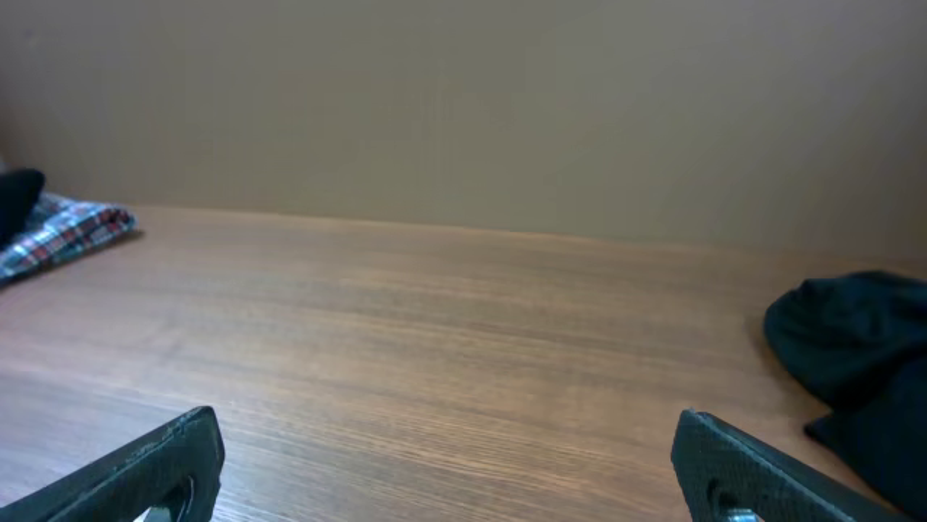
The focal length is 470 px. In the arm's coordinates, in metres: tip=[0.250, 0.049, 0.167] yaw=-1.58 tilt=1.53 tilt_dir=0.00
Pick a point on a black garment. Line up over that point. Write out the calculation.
Black garment: at (848, 321)
Going straight down, the gripper lands: below the image
Gap right in the image ≈ 0.273 m
Gap up in the image ≈ 0.212 m
Image right, in the arm's axes = (cos(yaw), sin(yaw)) = (cos(-1.58), sin(-1.58)) = (-0.009, -1.000)
Image up, in the arm's axes = (-sin(yaw), cos(yaw)) = (1.000, -0.009)
Move = gap right × image right + gap up × image up = 0.273 × (-0.009, -1.000) + 0.212 × (1.000, -0.009) = (0.210, -0.275) m
New position = tip + move = (0.250, 0.049) + (0.210, -0.275) = (0.460, -0.226) m
Length of the move = √(0.210² + (-0.275)²) = 0.346 m
Lined up before moving (within 0.02 m)? 0.346 ≥ 0.02, so no
